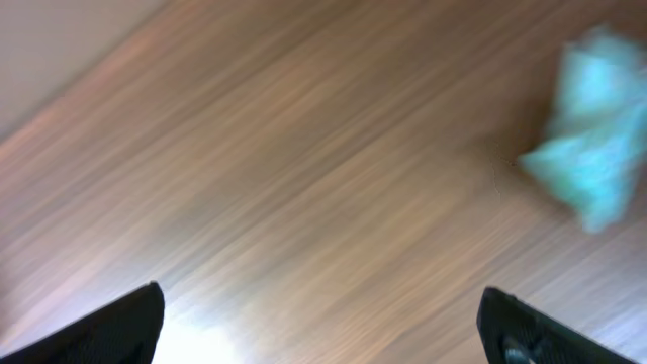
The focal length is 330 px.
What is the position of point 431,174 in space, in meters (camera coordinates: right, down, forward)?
(0.095, -0.005, 0.281)

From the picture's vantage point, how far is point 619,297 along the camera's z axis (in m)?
0.25

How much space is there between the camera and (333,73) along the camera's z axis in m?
0.31

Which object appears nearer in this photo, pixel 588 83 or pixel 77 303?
pixel 588 83

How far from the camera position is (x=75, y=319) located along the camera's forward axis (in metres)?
0.29

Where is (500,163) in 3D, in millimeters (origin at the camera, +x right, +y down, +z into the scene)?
(153, -15, 276)

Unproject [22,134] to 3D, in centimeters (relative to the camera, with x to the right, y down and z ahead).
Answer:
(-30.0, -4.6, 32.7)

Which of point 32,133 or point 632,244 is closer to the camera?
point 632,244

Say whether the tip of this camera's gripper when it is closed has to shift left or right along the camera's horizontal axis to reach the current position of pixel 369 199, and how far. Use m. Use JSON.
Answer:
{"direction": "right", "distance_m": 0.042}

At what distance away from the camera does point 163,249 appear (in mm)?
294

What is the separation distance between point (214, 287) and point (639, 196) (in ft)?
1.17

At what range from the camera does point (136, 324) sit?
8.2cm

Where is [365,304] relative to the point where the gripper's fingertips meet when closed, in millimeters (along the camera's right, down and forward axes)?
(37, 67, 174)

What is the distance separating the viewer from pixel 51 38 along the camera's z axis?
29.5cm

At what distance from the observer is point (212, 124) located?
1.015 ft

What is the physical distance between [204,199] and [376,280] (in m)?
0.17

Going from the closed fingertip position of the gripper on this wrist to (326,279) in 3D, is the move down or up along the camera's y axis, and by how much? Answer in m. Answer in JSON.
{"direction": "down", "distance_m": 0.048}

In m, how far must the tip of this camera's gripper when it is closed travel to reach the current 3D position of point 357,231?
0.19

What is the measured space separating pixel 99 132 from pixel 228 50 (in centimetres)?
15.1

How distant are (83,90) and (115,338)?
1.129ft

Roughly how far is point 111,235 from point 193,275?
0.09 meters

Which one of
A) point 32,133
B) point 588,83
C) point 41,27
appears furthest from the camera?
point 32,133

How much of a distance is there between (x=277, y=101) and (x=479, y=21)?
201 millimetres

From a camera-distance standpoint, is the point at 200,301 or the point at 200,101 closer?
the point at 200,301

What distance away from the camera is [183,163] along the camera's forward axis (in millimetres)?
306

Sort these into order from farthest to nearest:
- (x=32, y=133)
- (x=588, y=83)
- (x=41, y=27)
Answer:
(x=32, y=133) → (x=41, y=27) → (x=588, y=83)

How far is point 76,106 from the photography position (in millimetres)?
326
